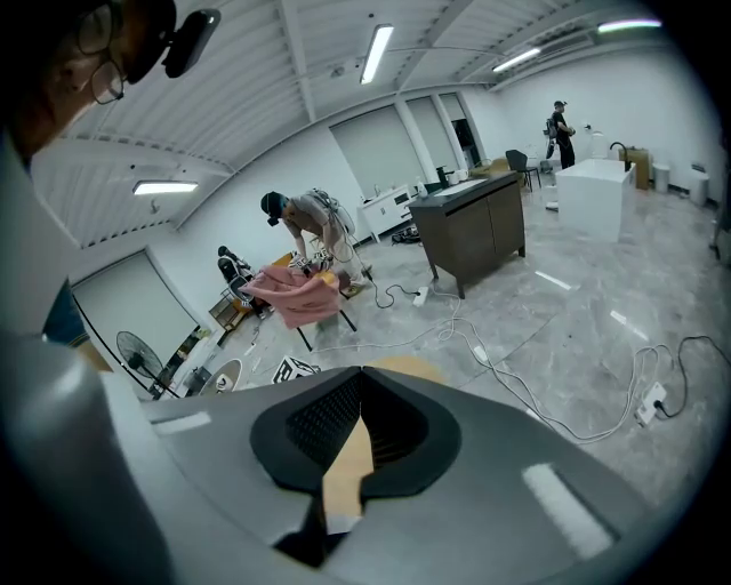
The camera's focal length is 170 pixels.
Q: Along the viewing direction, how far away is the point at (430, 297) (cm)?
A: 146.2 cm.
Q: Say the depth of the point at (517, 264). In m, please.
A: The point at (517, 264) sits about 1.215 m away.
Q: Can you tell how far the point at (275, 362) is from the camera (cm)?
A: Maybe 173.0 cm.
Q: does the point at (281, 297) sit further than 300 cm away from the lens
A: no
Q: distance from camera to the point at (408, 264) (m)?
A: Approximately 2.130 m.
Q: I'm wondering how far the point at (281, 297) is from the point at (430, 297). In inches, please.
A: Somewhere around 49.6 in.
